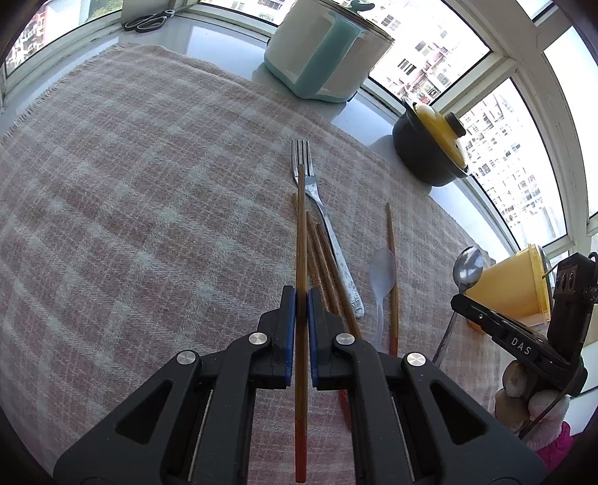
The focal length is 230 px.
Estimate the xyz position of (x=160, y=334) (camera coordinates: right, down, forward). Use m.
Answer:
(-0.088, 0.063, 0.117)

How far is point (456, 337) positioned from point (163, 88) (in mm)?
495

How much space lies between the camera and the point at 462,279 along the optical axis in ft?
0.56

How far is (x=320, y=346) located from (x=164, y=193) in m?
0.15

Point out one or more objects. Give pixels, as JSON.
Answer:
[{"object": "single wooden chopstick", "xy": [301, 231]}]

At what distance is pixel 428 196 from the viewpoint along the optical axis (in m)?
0.34

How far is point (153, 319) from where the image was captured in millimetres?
119

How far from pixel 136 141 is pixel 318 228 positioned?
187 mm

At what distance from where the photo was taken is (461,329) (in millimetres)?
260

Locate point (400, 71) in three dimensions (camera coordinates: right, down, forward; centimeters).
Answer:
(22.6, -36.9, 38.4)

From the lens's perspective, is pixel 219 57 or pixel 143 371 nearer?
pixel 143 371

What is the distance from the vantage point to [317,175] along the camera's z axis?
234mm

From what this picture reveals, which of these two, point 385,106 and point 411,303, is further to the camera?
point 385,106

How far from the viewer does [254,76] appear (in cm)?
26.8

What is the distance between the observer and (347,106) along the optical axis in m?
0.35

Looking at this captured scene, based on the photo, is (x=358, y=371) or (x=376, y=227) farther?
(x=376, y=227)

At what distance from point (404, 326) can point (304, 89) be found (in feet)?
0.99

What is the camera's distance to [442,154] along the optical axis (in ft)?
0.94
